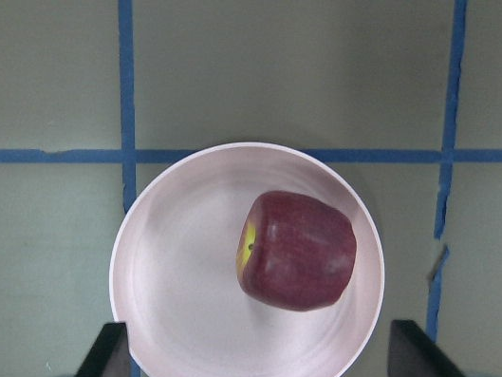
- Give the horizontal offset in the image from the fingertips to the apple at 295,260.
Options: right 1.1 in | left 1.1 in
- right 1.1 in
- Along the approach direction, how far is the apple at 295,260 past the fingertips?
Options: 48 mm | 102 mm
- 102 mm
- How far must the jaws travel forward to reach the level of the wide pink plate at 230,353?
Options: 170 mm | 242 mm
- 170 mm
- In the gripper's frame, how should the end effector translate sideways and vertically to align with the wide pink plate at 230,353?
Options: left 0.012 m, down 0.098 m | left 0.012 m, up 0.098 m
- left 0.012 m, down 0.098 m
